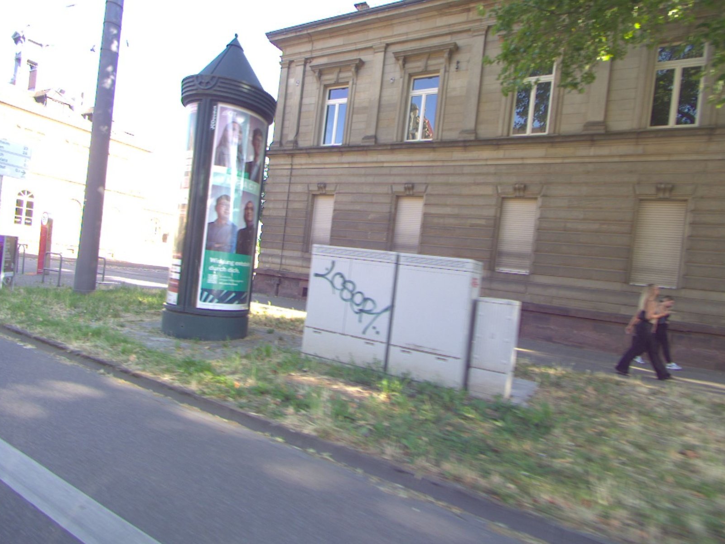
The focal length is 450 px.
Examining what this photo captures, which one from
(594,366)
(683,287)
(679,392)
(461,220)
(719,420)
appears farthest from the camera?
(461,220)

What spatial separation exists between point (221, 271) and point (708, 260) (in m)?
11.0

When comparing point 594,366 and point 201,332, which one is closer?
point 201,332

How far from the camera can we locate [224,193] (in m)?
7.75

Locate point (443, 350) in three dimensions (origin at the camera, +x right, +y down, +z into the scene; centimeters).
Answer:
(103, 97, 570)

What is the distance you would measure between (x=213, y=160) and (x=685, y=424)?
7685 mm

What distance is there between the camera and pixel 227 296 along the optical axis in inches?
308

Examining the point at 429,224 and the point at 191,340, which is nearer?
the point at 191,340

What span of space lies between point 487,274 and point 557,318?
2.23 metres

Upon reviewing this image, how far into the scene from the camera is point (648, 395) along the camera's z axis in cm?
673

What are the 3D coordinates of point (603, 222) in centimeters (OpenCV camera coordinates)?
(629, -123, 1174)

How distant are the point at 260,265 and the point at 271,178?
3.30m

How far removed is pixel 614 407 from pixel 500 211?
27.0ft

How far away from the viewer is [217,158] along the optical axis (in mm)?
7653

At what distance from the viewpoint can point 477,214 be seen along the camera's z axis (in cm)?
1337

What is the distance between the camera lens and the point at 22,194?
38.1m

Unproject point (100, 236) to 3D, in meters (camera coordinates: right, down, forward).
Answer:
(-6.43, -0.83, 10.93)

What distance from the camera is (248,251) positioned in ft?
26.8

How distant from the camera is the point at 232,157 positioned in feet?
25.5

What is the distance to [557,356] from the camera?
9.82 meters

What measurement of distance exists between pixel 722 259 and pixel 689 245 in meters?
0.71

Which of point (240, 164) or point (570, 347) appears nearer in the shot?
point (240, 164)

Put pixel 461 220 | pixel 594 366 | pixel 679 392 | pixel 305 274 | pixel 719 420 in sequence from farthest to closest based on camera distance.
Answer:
pixel 305 274 > pixel 461 220 > pixel 594 366 > pixel 679 392 > pixel 719 420
